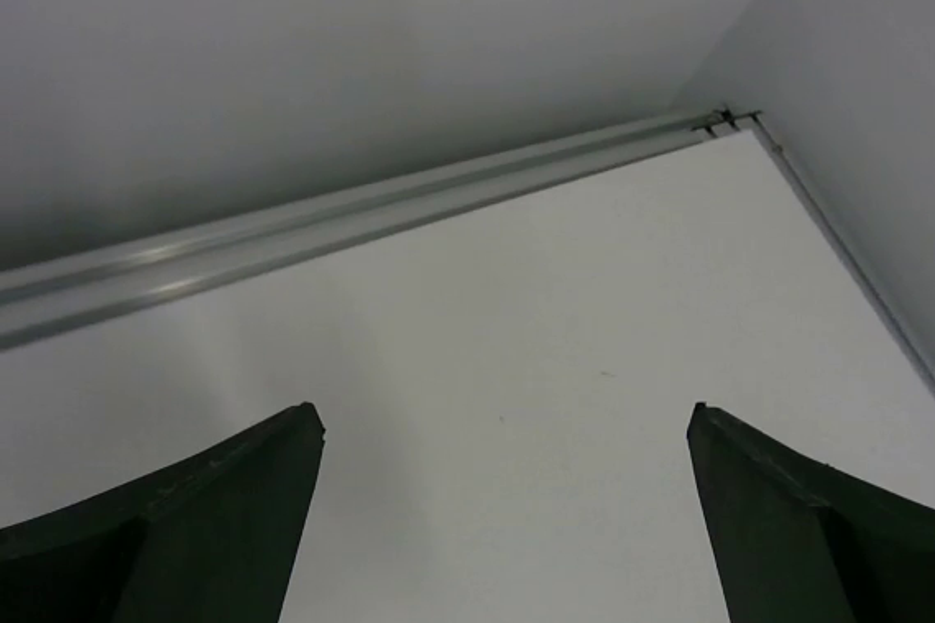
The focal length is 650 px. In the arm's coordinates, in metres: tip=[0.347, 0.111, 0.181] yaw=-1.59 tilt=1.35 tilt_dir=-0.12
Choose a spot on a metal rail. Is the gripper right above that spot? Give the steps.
Metal rail: pixel (331, 219)
Where the gripper would land: (366, 543)
Error right in the picture ≈ -0.036 m
Error up in the picture ≈ 0.180 m
Picture right, in the arm's axes = (cos(yaw), sin(yaw)) = (cos(-1.59), sin(-1.59)) = (-0.019, -1.000)
Picture up, in the arm's axes = (-sin(yaw), cos(yaw)) = (1.000, -0.019)
Move = error right × picture right + error up × picture up = -0.036 × (-0.019, -1.000) + 0.180 × (1.000, -0.019) = (0.181, 0.033) m
New position = tip + move = (0.347, 0.111) + (0.181, 0.033) = (0.528, 0.144) m
Length of the move = √(0.181² + 0.033²) = 0.184 m
Lined up (within 0.02 m)? 0.184 ≥ 0.02, so no
